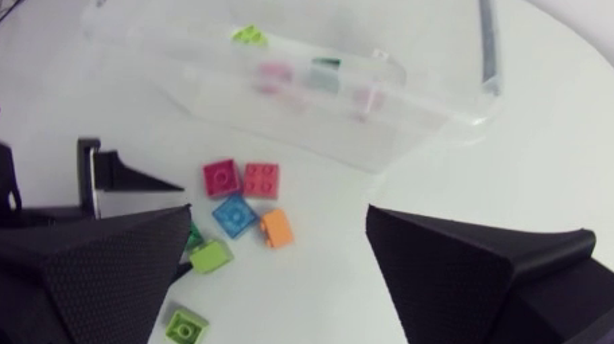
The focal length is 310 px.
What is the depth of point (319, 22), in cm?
32.8
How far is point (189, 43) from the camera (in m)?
0.155
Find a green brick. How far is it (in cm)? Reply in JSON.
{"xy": [189, 325], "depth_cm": 23.5}
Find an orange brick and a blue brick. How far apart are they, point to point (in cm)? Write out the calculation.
Orange brick: at (275, 229), depth ≈ 25.3 cm
Blue brick: at (236, 217), depth ≈ 27.2 cm
Offset across the image ≈ 3.7 cm
Depth offset = 27.2 - 25.3 = 1.9 cm
Distance = √(offset across the image² + depth offset²) = √(3.7² + 1.9²) = 4.2 cm
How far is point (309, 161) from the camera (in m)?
0.307
